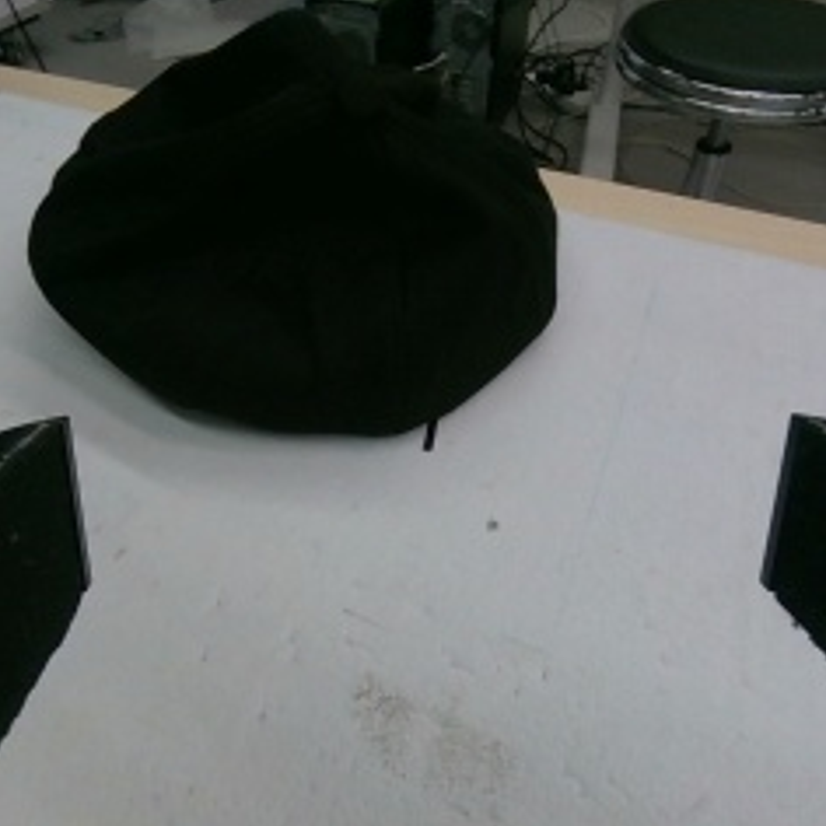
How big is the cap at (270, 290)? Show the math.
Actual size ≈ 17.8 cm
Opposite edges: (185, 408), (426, 78)
Size in pixels = √((426 − 185)² + (408 − 78)²) = 409 px
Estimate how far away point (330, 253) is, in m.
0.28
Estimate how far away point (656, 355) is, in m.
0.33
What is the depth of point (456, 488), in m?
0.28
